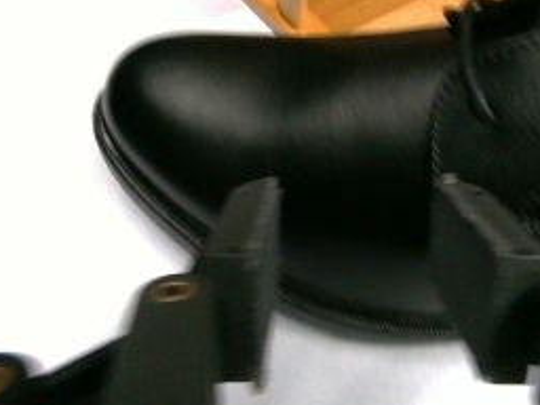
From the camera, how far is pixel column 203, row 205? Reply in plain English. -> Around 6.1 in.
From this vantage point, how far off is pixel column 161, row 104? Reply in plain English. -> 6.2 in.
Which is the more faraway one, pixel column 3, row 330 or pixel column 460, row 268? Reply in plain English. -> Pixel column 3, row 330 lies farther out.
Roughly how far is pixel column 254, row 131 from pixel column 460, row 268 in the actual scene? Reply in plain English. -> About 3.0 in, straight-line.
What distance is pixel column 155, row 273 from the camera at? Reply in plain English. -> I'd say 7.4 in.
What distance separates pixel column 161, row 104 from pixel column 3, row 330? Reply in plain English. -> Looks like 4.1 in.
